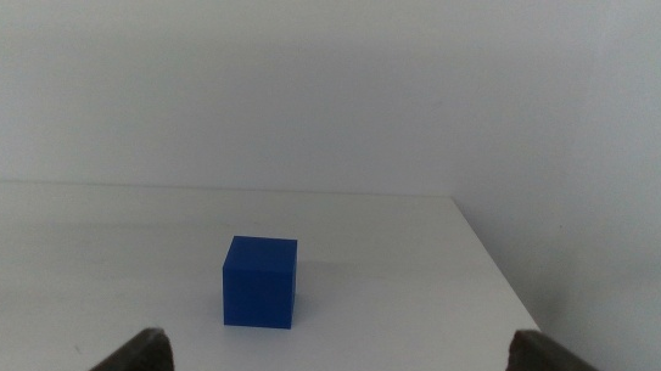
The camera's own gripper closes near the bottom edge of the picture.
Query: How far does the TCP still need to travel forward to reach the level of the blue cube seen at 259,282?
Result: 25.6 cm in the pointing direction.
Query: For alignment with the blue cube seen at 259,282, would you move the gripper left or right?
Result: I'd say left.
